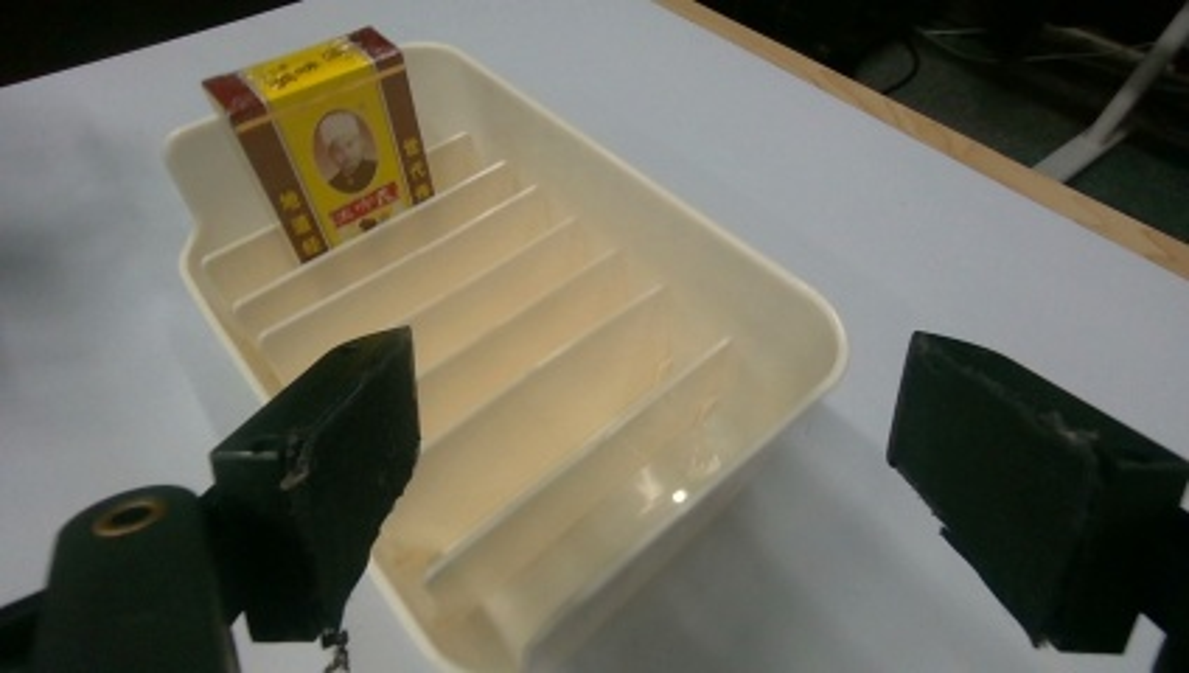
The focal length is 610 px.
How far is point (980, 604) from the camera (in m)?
0.216
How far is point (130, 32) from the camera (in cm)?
48.7
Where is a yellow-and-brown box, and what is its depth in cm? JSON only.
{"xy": [321, 110], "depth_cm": 19.5}
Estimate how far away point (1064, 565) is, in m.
0.064
